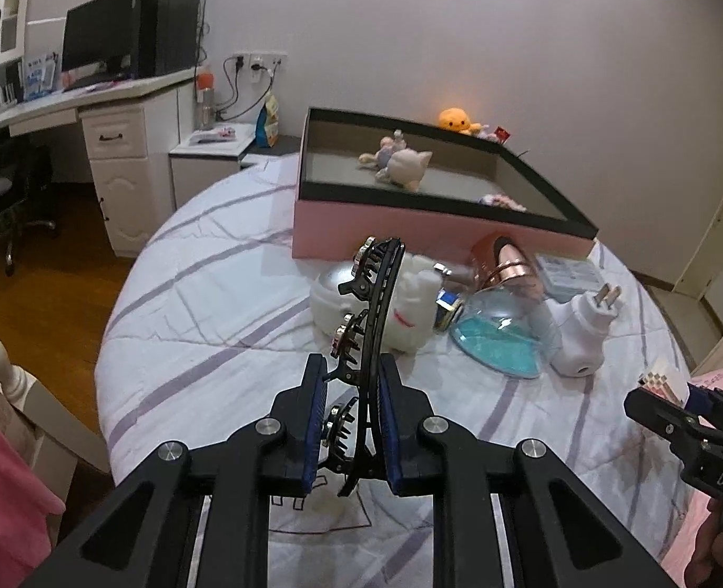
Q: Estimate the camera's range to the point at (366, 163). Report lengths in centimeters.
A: I'd say 35.9 cm.
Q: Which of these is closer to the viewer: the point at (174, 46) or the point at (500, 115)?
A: The point at (174, 46).
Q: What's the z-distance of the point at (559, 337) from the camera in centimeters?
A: Around 19.0 cm.
